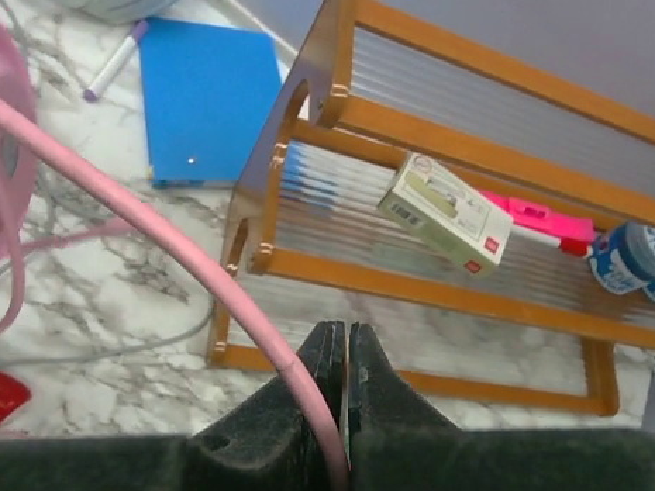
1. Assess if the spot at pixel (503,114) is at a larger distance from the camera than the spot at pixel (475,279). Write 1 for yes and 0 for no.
0
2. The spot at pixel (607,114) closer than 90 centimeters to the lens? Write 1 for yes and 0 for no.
1
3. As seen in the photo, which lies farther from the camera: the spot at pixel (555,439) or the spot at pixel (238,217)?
the spot at pixel (238,217)
